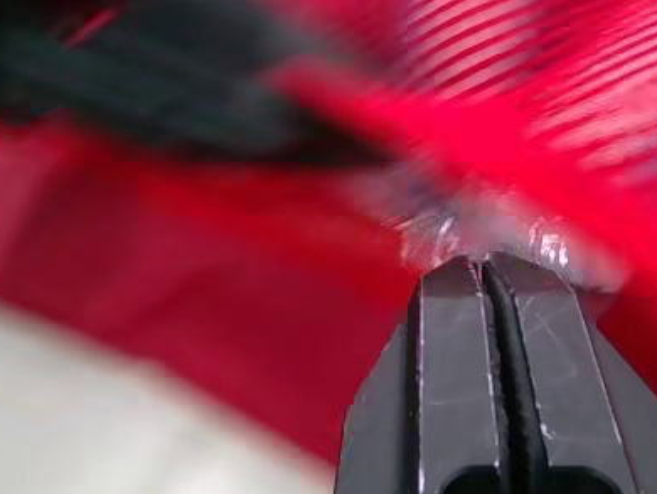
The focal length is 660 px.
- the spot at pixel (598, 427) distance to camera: 58 mm
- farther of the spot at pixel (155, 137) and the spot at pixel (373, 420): the spot at pixel (155, 137)
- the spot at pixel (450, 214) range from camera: 108 mm
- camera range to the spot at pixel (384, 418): 64 mm
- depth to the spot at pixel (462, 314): 71 mm
